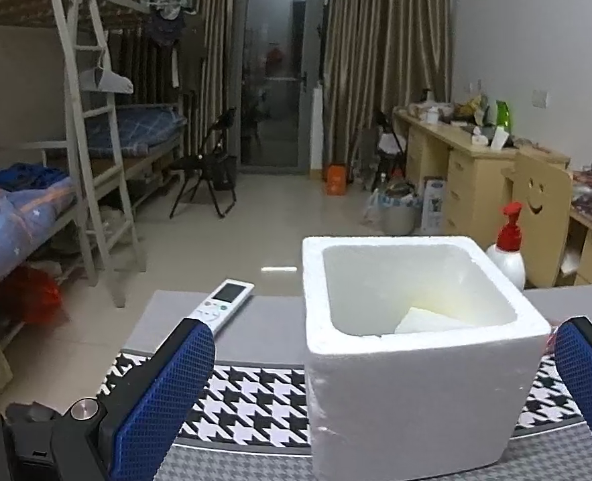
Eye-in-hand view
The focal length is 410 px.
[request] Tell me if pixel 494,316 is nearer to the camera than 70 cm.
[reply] Yep.
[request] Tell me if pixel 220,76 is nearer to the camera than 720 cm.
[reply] Yep.
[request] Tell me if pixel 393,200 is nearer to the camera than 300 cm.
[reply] Yep.
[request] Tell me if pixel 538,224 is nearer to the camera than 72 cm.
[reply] Nope.
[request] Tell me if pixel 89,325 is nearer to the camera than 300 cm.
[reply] Yep.
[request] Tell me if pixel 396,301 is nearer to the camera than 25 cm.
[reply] Nope.
